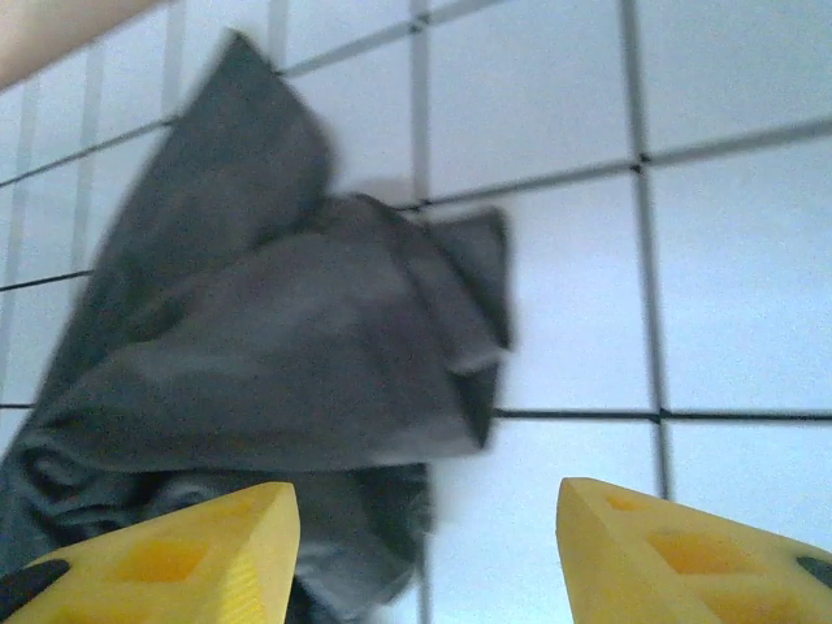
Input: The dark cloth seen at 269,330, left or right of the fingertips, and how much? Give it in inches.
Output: 2.7 in to the left.
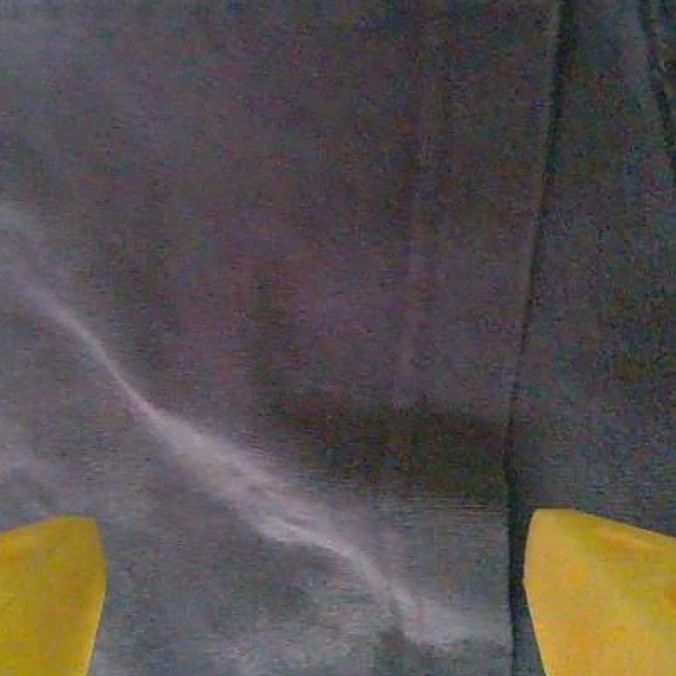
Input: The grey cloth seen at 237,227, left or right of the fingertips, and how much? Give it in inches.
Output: 0.6 in to the left.
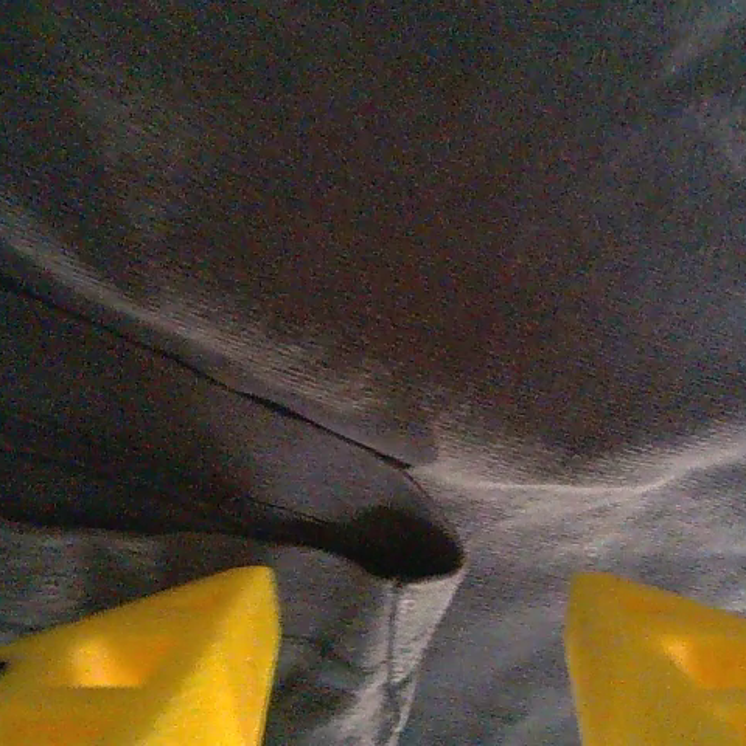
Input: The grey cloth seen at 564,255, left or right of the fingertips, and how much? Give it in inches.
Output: 0.9 in to the right.
